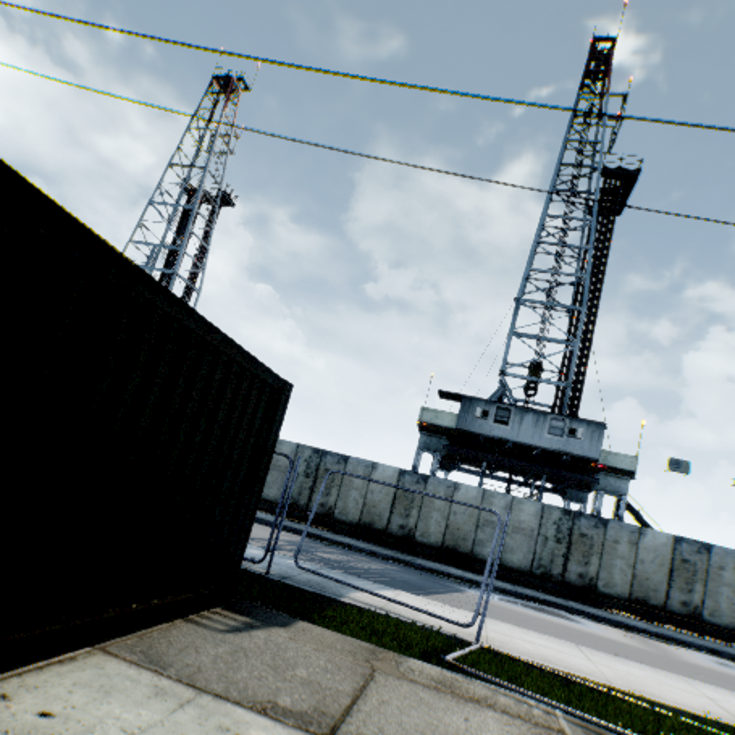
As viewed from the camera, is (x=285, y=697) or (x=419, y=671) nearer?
(x=285, y=697)

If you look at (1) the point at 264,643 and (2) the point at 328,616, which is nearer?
(1) the point at 264,643

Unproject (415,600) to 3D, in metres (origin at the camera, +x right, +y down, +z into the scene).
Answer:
(1.01, 4.92, 10.41)

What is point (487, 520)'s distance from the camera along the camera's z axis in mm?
21052

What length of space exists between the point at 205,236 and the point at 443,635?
46.2 meters

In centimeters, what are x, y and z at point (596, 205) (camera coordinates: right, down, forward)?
(1414, -968, 3291)

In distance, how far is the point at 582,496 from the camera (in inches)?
1325

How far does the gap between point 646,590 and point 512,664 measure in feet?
51.7

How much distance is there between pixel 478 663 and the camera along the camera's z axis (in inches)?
264

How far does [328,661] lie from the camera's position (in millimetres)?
5240

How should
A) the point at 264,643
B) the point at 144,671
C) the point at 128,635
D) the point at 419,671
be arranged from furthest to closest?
1. the point at 419,671
2. the point at 264,643
3. the point at 128,635
4. the point at 144,671

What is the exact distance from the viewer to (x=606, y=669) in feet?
27.7

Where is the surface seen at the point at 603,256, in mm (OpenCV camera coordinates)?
(15533, -7056, 34884)

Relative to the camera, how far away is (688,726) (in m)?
6.10

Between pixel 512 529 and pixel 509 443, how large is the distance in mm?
5556

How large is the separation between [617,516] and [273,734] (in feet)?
85.0

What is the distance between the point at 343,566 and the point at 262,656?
9558 millimetres

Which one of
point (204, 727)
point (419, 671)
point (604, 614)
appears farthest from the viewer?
point (604, 614)

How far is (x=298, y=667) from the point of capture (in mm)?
4823

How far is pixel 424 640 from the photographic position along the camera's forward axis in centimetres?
701

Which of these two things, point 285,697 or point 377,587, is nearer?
point 285,697

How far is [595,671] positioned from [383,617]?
3611 millimetres

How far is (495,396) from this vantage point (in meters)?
30.1
